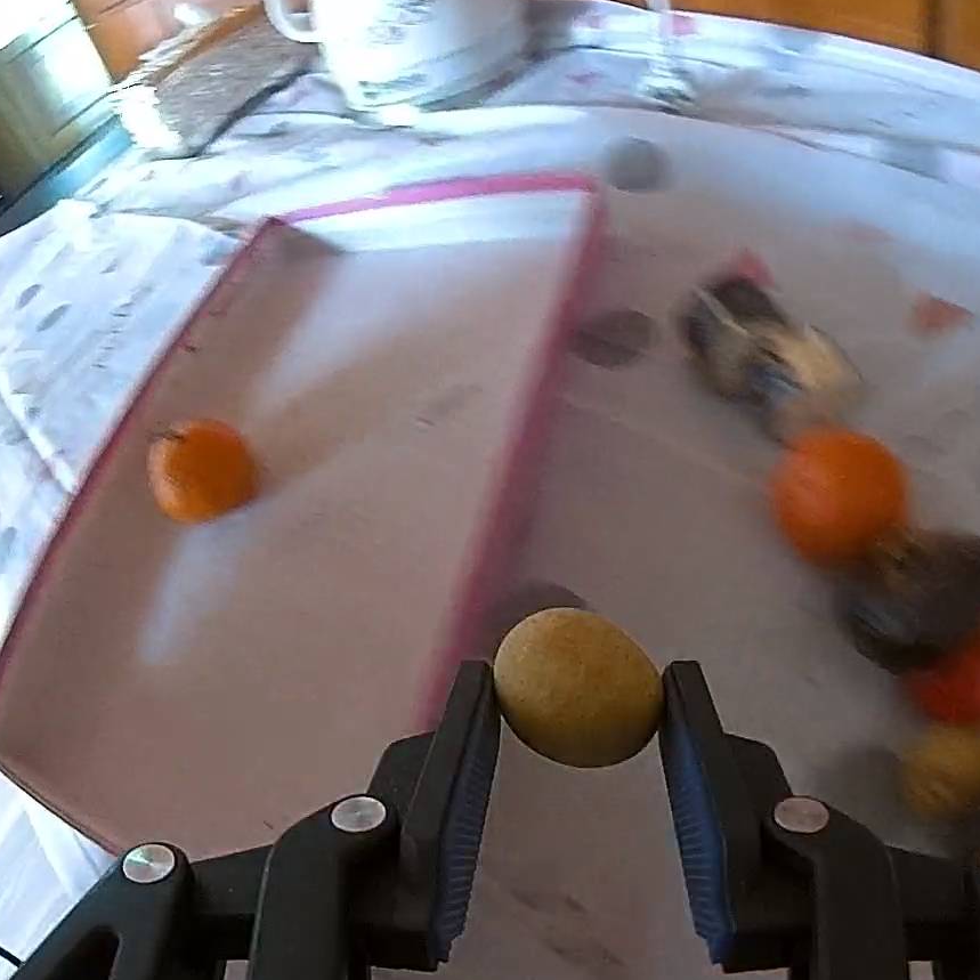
[request] If the wrist camera were aimed at the red fruit located at (969, 679), which way should it pan to aim at the round yellow fruit located at (576, 683), left or right?
[reply] left
[request] Suppose a toy car drives from the small yellow fruit located at (947, 769) straight to the photo's left side. Does it have to cross the middle of the photo?
[reply] yes
[request] Suppose the round yellow fruit located at (576, 683) is pushed on its left side, camera view. Does it slide toward the small yellow fruit located at (947, 769)?
[reply] yes
